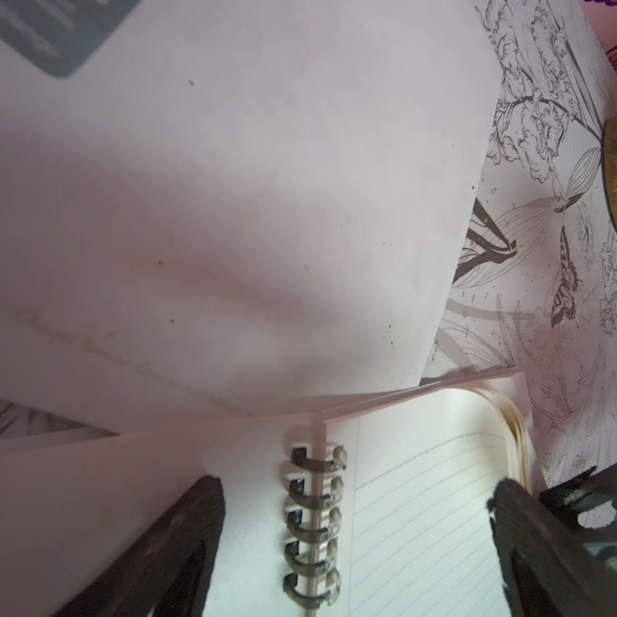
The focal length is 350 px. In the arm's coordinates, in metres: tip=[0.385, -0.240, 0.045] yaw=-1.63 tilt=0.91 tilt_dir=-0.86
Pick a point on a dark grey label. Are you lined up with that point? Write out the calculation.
Dark grey label: at (55, 31)
Where the gripper would land if lowered vertically: (311, 474)
Gap right in the image: about -0.070 m
Gap up in the image: about 0.103 m
Image right, in the arm's axes = (cos(yaw), sin(yaw)) = (cos(-1.63), sin(-1.63)) = (-0.059, -0.998)
Image up, in the arm's axes = (-sin(yaw), cos(yaw)) = (0.998, -0.059)
Move = gap right * image right + gap up * image up = -0.070 * (-0.059, -0.998) + 0.103 * (0.998, -0.059) = (0.107, 0.064) m
New position = tip + move = (0.385, -0.240) + (0.107, 0.064) = (0.492, -0.176) m
Length of the move = sqrt(0.107^2 + 0.064^2) = 0.125 m
Lined up (within 0.02 m)? 0.125 >= 0.02, so no
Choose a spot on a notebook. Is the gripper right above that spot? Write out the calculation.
Notebook: at (28, 519)
Where the gripper would land if lowered vertically: (311, 474)
Gap right in the image: about -0.067 m
Gap up in the image: about 0.005 m, after correcting for the viewing angle (in raw pixels, the point is below the landing spot)
Image right, in the arm's axes = (cos(yaw), sin(yaw)) = (cos(-1.63), sin(-1.63)) = (-0.059, -0.998)
Image up, in the arm's axes = (-sin(yaw), cos(yaw)) = (0.998, -0.059)
Move = gap right * image right + gap up * image up = -0.067 * (-0.059, -0.998) + 0.005 * (0.998, -0.059) = (0.009, 0.067) m
New position = tip + move = (0.385, -0.240) + (0.009, 0.067) = (0.394, -0.173) m
Length of the move = sqrt(0.009^2 + 0.067^2) = 0.068 m
Lined up (within 0.02 m)? 0.068 >= 0.02, so no
